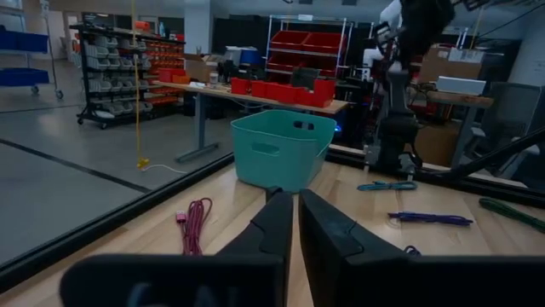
does the gripper's pointing line pass within 4.5 centimeters of the teal bin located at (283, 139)
=> no
Ignoring left-right and up-down, how far ahead of the fingers along the gripper's pointing direction is the teal bin?
=> ~38.4 centimeters
